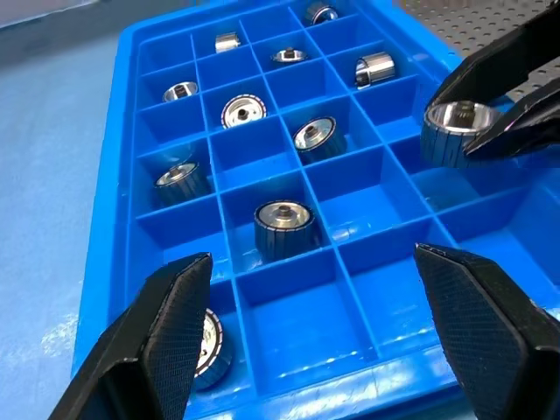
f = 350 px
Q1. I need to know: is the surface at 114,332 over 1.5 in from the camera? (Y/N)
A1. Y.

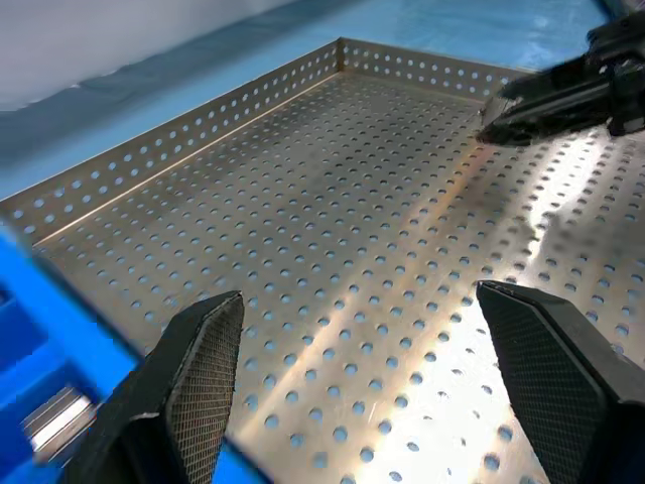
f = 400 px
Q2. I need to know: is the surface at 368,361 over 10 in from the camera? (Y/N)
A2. N.

